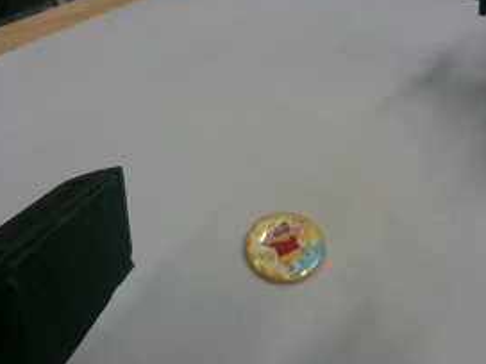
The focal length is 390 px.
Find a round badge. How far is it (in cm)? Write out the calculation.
Position in the image: (283, 239)
Edge pixels: (245, 248), (322, 248)
Size in pixels = 322 - 245 = 77 px
Physical size ≈ 4.3 cm
Distance = focal length × physical size / size in pixels = 390 × 4.3 / 77 = 21.8 cm
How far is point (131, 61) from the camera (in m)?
0.35
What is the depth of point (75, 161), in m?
0.26
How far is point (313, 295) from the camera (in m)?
0.20
